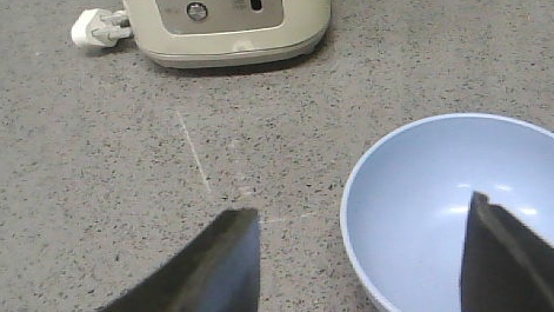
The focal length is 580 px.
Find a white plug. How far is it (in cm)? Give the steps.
Position in the image: (99, 28)
Edge pixels: (101, 10), (101, 47)
Apparent size = 47 - 10 = 37 px
True size: about 3.0 cm
Depth = focal length * true size / apparent size = 580 * 3.0 / 37 = 47.0 cm
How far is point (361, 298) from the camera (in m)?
0.303
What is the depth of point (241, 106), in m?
0.417
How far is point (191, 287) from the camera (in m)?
0.083
